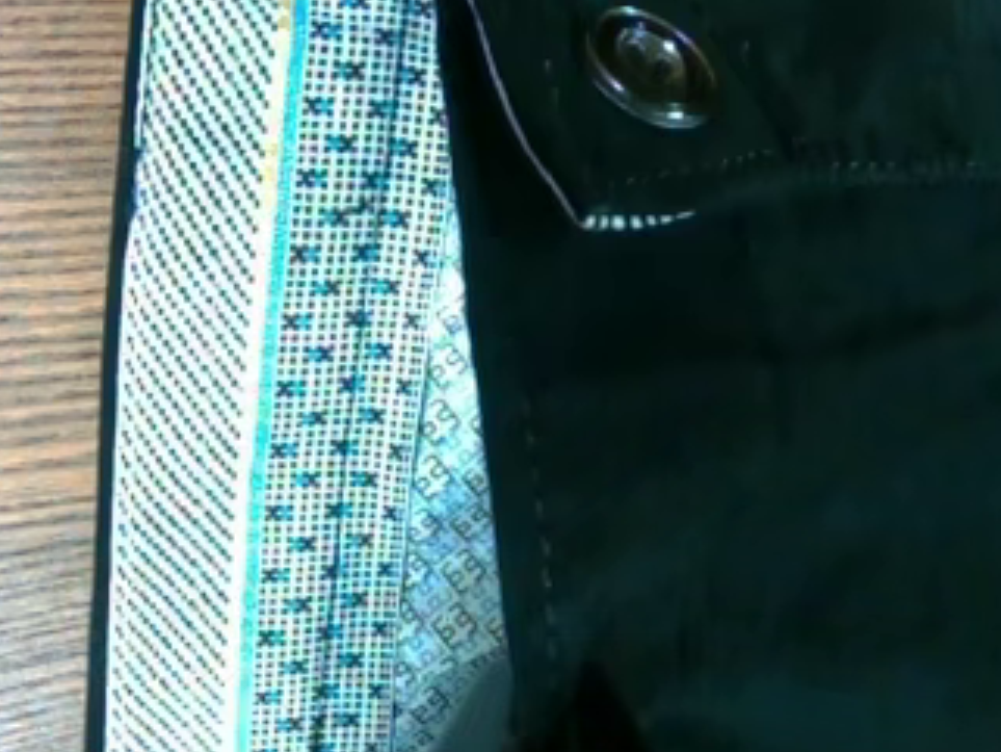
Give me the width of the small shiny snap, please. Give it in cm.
1.6 cm
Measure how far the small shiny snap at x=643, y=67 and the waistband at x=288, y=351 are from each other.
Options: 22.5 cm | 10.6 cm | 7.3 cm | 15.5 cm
7.3 cm
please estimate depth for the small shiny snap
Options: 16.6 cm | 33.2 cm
16.6 cm
